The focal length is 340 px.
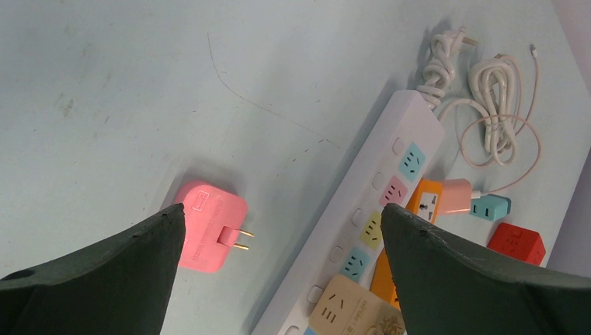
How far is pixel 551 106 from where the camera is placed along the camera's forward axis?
621mm

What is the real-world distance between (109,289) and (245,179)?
0.654 feet

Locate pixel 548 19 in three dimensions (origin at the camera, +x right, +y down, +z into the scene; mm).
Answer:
(410, -240, 549)

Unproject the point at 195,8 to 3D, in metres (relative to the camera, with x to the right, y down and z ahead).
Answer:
(-0.071, -0.113, 0.235)

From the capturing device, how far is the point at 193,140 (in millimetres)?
251

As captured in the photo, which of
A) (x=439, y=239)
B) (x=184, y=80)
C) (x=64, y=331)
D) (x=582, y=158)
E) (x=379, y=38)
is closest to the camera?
(x=64, y=331)

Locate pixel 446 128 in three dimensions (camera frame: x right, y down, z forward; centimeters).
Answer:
(19.6, -5.1, 43.9)

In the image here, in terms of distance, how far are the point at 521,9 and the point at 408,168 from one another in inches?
13.47

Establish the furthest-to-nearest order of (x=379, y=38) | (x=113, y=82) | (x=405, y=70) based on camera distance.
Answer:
(x=405, y=70) → (x=379, y=38) → (x=113, y=82)

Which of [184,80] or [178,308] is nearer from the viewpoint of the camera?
[184,80]

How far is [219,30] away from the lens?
248 mm

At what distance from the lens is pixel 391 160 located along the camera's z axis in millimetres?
339

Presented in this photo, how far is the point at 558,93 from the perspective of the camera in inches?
24.74

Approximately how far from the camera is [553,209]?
0.72m

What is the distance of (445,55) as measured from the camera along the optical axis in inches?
15.17

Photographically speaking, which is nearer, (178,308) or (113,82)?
(113,82)

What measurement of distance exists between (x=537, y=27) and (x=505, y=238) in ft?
1.12

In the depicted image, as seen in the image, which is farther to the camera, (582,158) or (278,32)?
(582,158)

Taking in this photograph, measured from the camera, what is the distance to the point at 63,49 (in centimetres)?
19.5

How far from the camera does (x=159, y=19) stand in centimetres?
22.3

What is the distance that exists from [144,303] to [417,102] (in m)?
0.32

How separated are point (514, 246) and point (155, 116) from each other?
0.58 m

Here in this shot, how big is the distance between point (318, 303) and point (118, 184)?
8.01 inches
